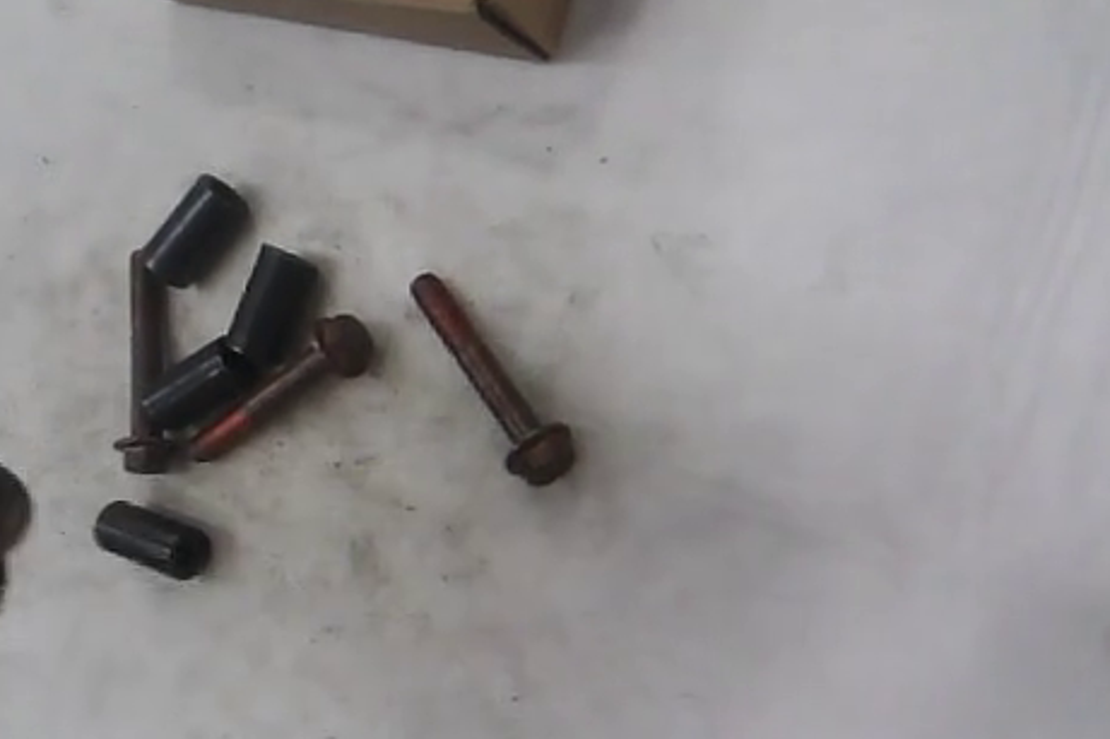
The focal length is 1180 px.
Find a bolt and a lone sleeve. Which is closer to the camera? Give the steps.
Bolt: at (497, 381), depth ≈ 33.6 cm
Lone sleeve: at (152, 538), depth ≈ 37.7 cm
Depths: 33.6 < 37.7
Closer: bolt
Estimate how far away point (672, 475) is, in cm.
32.3
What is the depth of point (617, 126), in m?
0.333
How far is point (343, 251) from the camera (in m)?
0.370
